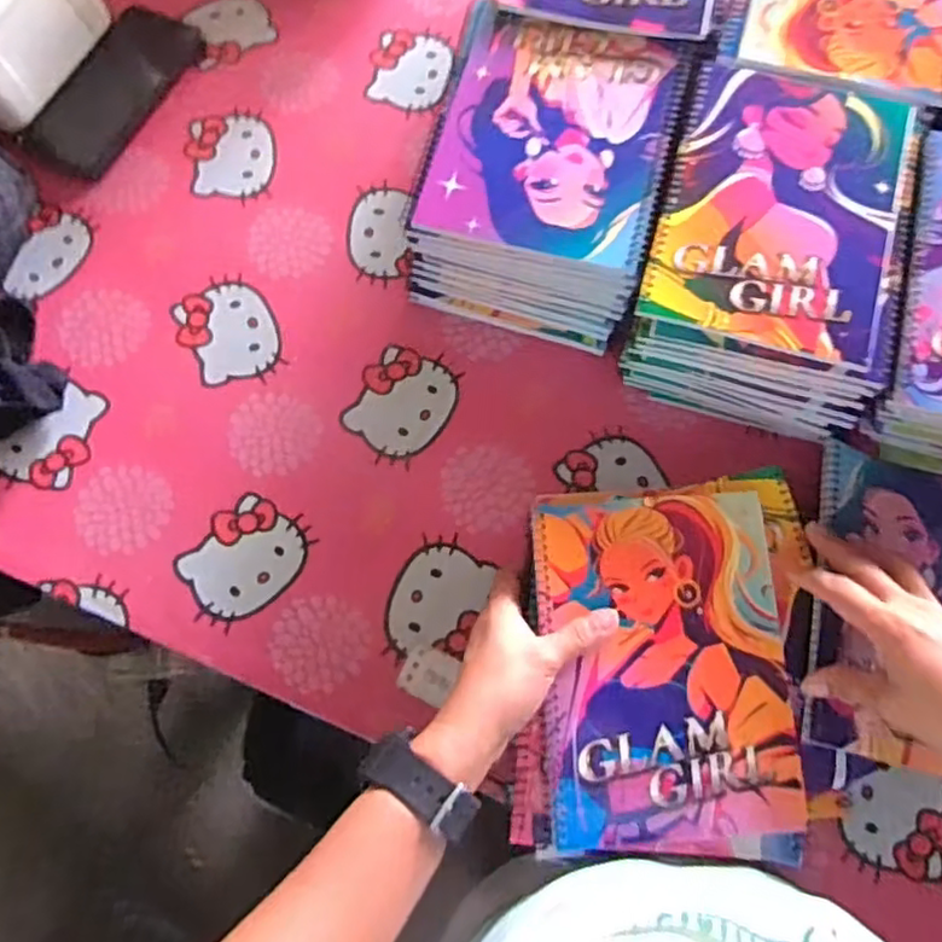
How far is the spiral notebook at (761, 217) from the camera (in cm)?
50.5
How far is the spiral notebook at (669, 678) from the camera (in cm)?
46.8
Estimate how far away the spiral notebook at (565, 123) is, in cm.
52.1
